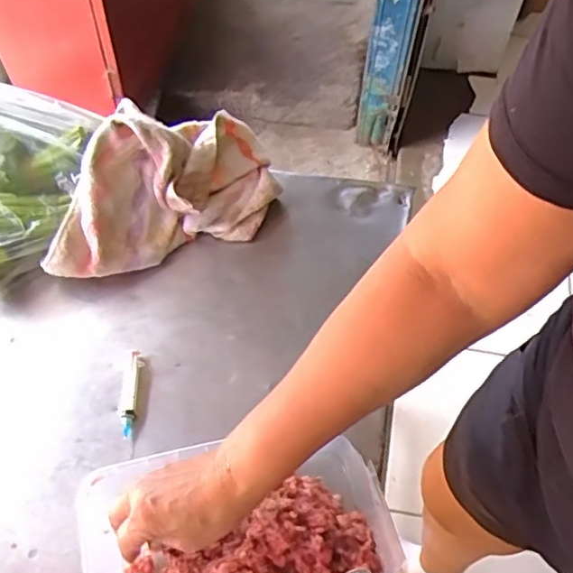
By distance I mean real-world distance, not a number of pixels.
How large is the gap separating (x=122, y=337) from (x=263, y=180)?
0.258 metres

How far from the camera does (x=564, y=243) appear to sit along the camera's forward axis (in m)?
0.331

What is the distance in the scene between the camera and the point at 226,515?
0.445 m

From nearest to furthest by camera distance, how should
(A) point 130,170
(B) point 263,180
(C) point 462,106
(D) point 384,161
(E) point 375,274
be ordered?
(E) point 375,274 → (A) point 130,170 → (B) point 263,180 → (D) point 384,161 → (C) point 462,106

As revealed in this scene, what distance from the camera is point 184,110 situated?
168.2 cm

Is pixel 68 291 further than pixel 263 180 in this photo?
No

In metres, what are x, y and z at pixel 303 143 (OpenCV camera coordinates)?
(0.050, -0.423, 1.777)

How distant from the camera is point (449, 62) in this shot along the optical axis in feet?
5.963

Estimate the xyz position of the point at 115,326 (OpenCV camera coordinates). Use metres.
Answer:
(-0.194, 0.045, 0.667)

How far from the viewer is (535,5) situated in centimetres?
166.3

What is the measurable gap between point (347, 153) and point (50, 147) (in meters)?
1.212

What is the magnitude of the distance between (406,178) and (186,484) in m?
1.368

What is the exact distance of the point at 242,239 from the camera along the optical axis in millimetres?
719

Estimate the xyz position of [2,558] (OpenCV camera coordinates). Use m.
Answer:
(-0.268, 0.256, 0.544)

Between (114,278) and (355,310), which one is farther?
(114,278)

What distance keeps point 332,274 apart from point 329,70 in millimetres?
1386

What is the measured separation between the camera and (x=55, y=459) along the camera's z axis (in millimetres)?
592

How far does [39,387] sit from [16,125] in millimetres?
298

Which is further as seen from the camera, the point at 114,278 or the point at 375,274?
the point at 114,278

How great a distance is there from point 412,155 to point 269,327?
1138mm

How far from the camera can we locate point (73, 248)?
2.155 ft

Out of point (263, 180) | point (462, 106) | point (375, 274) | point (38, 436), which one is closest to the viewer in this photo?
point (375, 274)

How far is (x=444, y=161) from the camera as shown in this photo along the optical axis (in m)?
1.637
